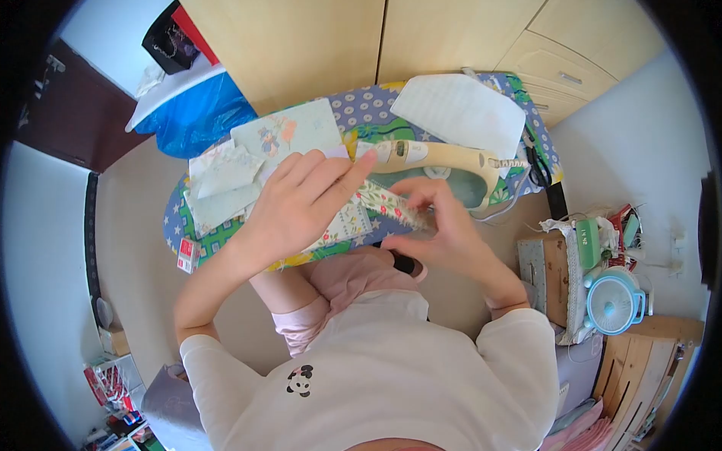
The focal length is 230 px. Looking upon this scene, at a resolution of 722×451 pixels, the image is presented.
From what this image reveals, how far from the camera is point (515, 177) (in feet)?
1.314

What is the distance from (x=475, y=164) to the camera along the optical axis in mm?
287

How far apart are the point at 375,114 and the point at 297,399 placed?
46.1 cm

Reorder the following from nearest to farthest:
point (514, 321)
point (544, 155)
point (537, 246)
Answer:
point (514, 321)
point (544, 155)
point (537, 246)

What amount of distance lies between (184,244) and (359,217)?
0.327 meters

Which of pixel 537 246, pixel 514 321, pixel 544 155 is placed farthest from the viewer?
pixel 537 246

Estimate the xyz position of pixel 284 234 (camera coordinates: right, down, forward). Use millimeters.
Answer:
(-65, 7, 193)

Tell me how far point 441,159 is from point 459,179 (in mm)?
70

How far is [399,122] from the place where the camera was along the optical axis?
0.405 m

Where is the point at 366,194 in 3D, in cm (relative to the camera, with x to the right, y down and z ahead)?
(0.5, -2.7, 20.8)

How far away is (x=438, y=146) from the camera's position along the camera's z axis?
28.9cm

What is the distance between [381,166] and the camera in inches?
12.97

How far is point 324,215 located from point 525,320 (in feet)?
0.925

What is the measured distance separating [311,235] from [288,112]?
322 mm

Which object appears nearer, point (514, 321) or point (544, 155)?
point (514, 321)

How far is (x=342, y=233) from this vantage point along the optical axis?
38.7 centimetres

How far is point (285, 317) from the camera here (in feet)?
1.593

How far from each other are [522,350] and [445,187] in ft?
0.708

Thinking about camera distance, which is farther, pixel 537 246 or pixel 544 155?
pixel 537 246

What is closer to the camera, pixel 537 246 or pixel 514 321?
pixel 514 321

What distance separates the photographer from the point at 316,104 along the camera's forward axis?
1.319 ft

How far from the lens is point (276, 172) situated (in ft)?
0.638

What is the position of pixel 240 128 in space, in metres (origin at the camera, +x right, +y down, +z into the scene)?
(-0.234, -0.190, 0.384)
